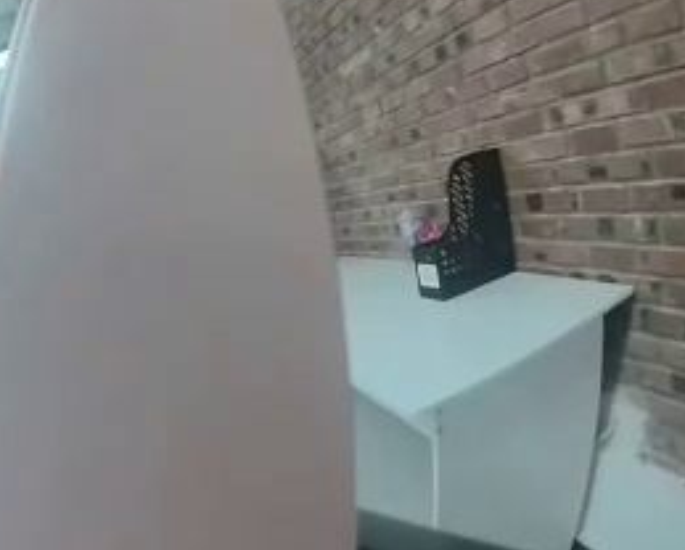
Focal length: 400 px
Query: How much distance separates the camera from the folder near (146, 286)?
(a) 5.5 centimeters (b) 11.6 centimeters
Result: (a)
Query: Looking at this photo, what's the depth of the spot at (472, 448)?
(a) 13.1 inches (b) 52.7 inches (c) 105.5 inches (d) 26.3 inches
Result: (d)
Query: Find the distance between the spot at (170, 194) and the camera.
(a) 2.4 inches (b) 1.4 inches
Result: (a)
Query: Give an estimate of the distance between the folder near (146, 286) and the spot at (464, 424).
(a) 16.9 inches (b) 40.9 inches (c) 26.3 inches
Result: (c)
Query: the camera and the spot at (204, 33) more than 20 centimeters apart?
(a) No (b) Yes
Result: (a)
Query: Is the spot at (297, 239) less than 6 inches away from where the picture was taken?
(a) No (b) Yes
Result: (b)
